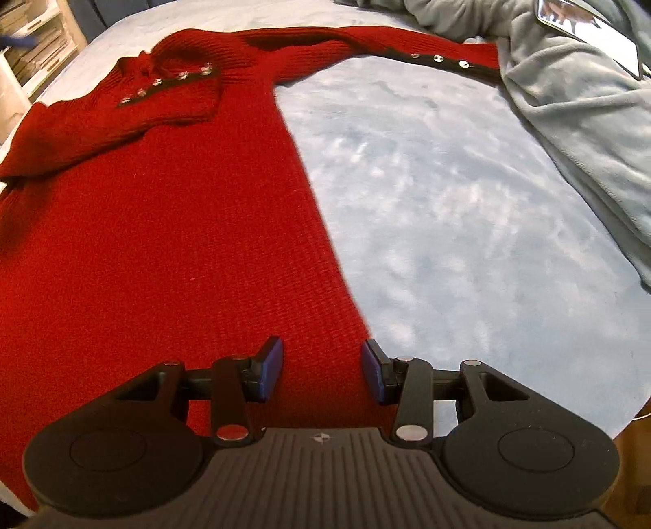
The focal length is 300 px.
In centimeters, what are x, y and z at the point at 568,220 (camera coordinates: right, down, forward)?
(23.5, -5.2, 22.3)

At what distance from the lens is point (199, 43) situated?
27.7 centimetres

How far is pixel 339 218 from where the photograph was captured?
221 millimetres

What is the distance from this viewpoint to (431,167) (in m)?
0.246

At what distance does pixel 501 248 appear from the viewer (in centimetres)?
20.9

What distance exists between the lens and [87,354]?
144 millimetres

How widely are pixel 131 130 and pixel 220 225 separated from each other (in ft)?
0.617

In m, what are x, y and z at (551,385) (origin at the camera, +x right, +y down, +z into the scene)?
(0.158, 0.079, 0.160)

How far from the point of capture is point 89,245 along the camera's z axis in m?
0.199

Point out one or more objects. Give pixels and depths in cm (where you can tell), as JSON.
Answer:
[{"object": "pale blue blanket", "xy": [447, 212], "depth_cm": 22.4}, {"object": "crumpled grey blanket", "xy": [577, 114]}, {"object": "red knit sweater", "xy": [171, 227], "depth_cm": 20.6}, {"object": "phone", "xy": [589, 36]}]

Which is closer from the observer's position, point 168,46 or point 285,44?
point 168,46

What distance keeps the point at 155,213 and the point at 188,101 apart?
0.154 metres

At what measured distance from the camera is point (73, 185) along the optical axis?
23.3 cm

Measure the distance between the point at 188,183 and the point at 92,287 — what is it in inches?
4.58

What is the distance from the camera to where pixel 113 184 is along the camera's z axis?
229 mm

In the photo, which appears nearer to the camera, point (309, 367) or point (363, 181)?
point (309, 367)

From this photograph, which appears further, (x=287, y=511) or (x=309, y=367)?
(x=309, y=367)

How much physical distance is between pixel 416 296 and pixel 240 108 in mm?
248
